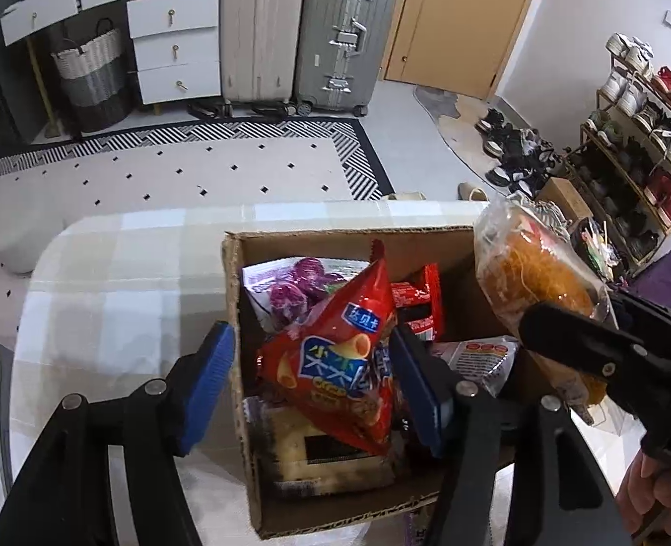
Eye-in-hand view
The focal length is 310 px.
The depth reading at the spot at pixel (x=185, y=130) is 42.2 inches.
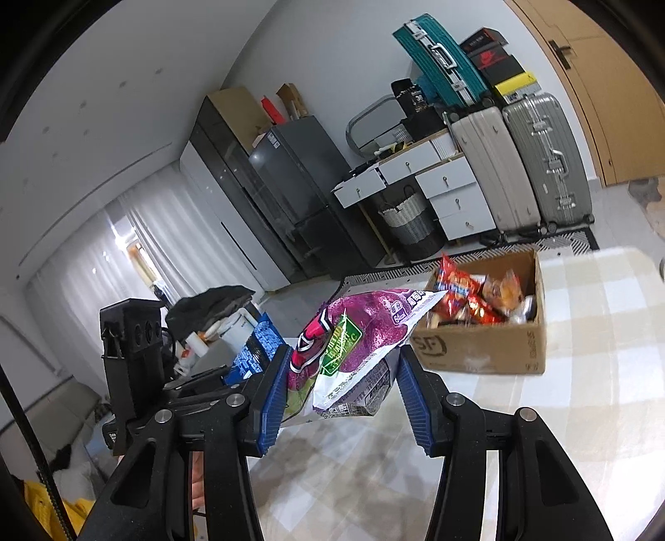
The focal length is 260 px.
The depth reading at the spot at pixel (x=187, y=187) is 116.8 inches.
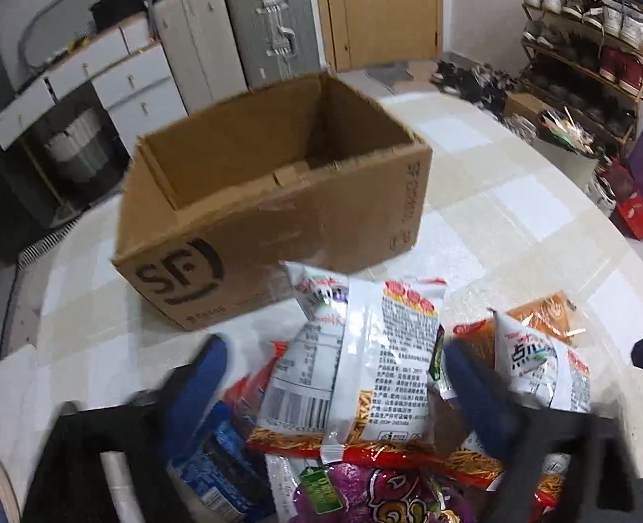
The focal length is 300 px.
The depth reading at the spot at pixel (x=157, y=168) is 11.3 inches.
